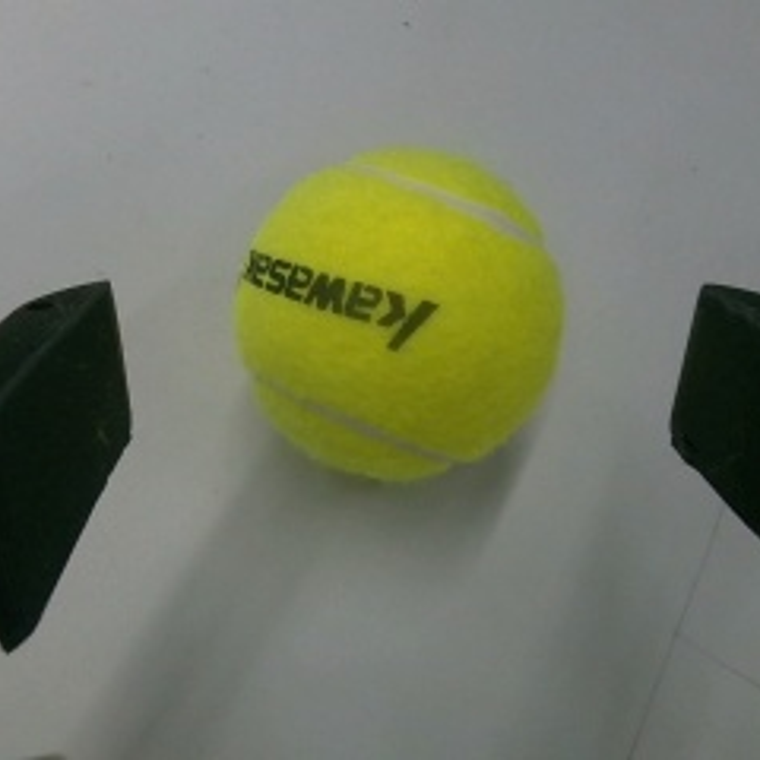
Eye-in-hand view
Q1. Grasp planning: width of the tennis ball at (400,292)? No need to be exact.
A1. 0.06 metres

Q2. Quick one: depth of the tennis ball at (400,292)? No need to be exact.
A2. 0.11 metres

